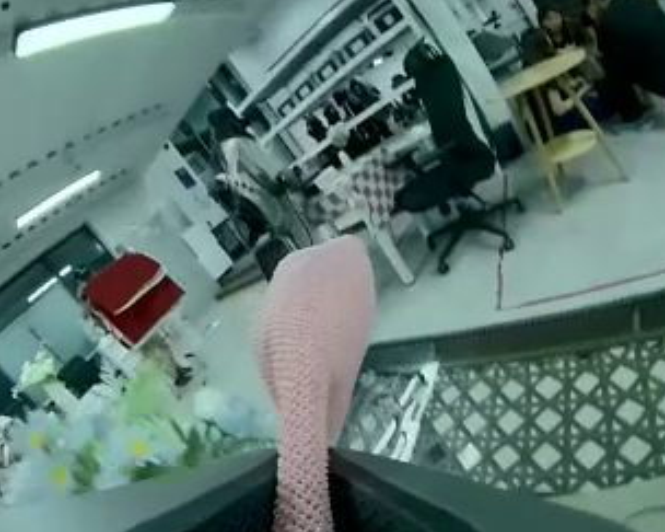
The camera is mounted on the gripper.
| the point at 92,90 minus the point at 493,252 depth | 78 cm |
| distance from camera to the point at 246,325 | 338 cm |
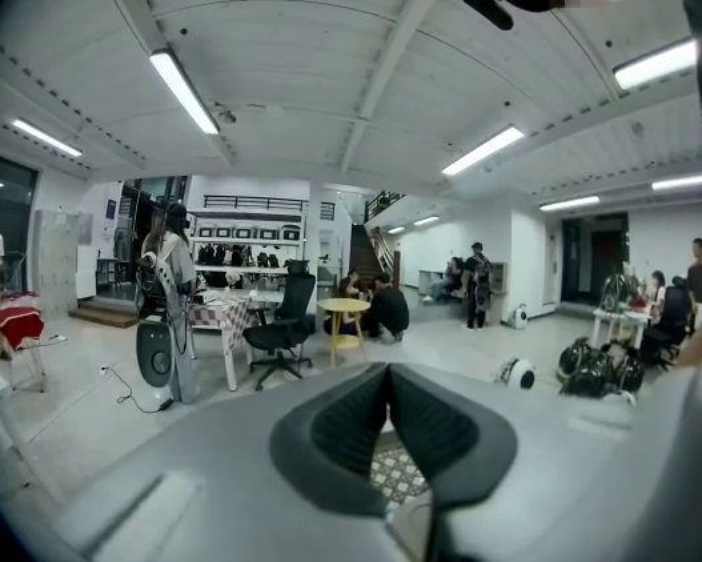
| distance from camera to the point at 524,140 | 161 cm |
